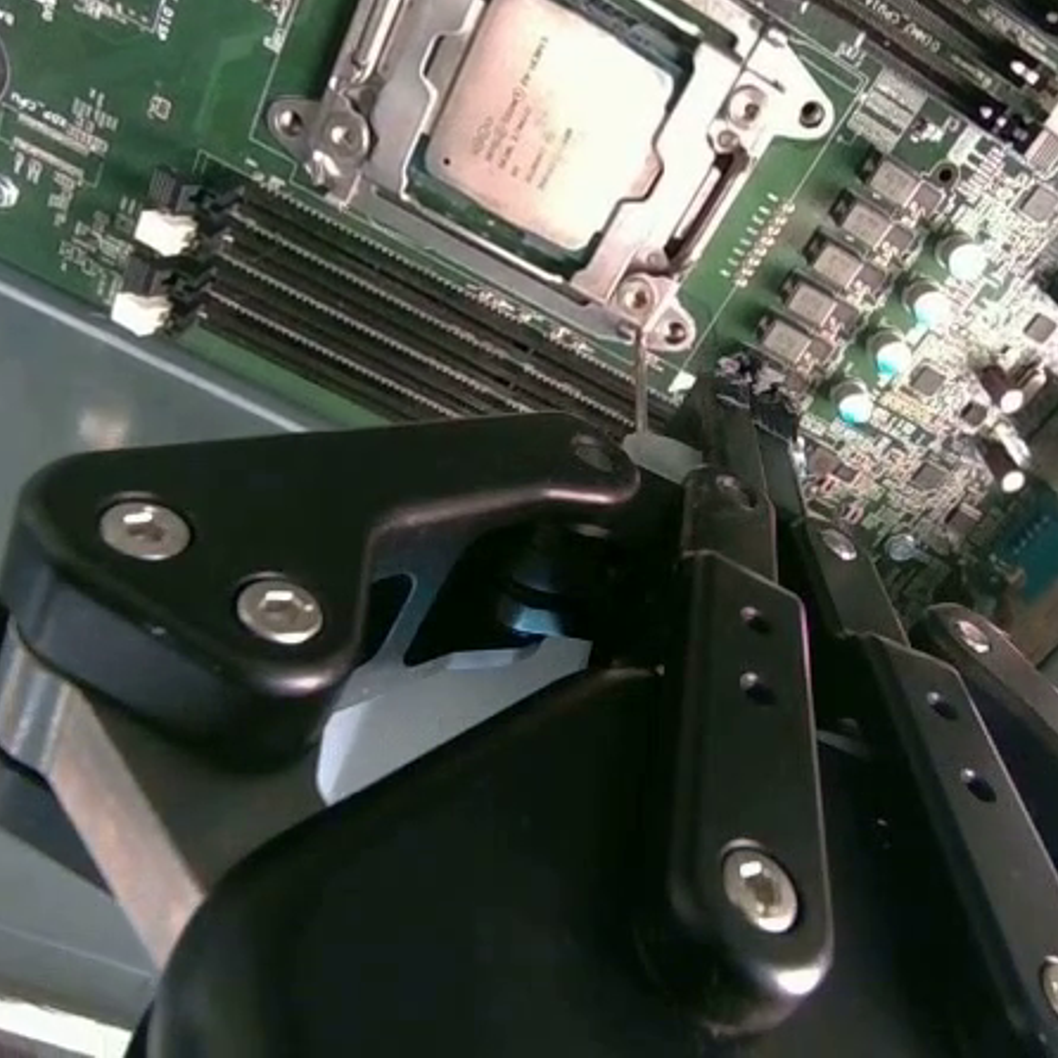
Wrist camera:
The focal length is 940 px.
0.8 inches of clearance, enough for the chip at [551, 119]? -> no
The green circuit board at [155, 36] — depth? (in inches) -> I'd say 7.5 inches.
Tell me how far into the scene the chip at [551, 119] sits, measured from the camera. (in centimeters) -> 18.9 centimeters.
